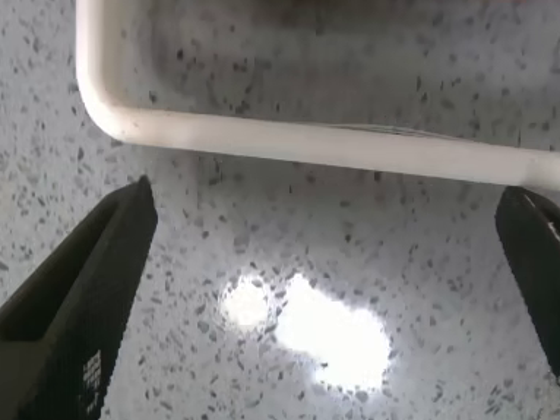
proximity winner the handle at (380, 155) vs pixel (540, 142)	handle at (380, 155)
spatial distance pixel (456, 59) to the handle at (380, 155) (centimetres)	6
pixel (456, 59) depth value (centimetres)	15
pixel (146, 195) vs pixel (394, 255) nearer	pixel (146, 195)
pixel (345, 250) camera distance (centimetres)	17
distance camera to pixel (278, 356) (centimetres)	18
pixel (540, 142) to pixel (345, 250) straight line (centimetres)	7
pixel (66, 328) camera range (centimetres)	8
